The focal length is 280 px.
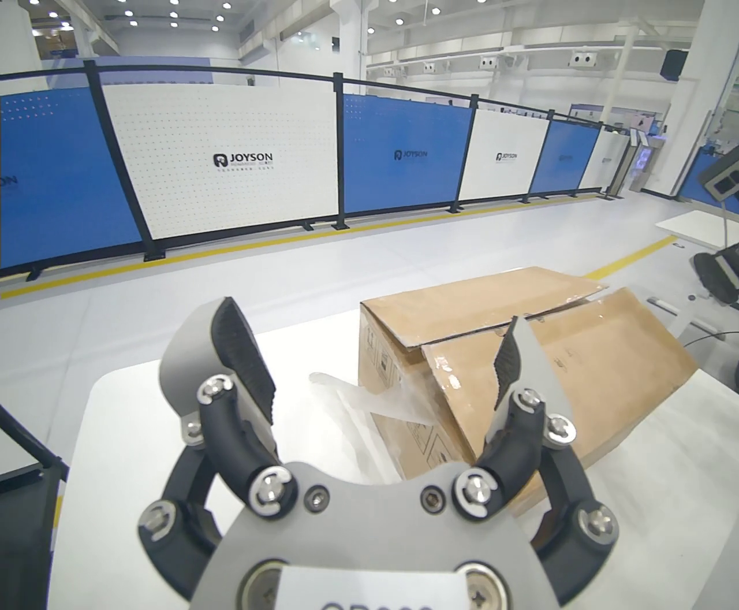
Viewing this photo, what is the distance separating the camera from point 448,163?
2939 millimetres

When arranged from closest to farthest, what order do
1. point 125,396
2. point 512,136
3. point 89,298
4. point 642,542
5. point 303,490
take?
1. point 303,490
2. point 642,542
3. point 125,396
4. point 89,298
5. point 512,136

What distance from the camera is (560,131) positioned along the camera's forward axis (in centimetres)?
346.7

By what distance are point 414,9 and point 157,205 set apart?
25.067 feet

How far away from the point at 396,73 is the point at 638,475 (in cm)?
830.1

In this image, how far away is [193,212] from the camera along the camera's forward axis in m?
1.970

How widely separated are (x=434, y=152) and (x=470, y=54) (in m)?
5.587

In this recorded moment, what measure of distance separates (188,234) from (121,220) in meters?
0.403

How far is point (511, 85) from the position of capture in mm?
6272

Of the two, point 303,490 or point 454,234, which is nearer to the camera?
point 303,490

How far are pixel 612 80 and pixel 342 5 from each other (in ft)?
19.039

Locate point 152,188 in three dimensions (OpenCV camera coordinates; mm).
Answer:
(-1503, -775, 1759)

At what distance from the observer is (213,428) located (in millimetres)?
70

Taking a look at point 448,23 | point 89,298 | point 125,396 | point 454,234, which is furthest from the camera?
point 448,23

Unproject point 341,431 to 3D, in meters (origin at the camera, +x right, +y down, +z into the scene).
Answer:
(-0.048, 0.172, 0.372)

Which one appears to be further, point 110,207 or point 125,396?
point 110,207

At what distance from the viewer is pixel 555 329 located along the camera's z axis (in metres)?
0.291

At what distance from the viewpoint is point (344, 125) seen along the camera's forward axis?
2225 millimetres

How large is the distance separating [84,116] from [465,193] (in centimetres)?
331.6

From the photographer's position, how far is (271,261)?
79.77 inches

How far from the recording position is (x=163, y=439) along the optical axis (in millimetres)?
342

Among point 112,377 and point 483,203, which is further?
point 483,203

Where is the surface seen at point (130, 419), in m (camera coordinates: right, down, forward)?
(-0.340, 0.157, 0.360)
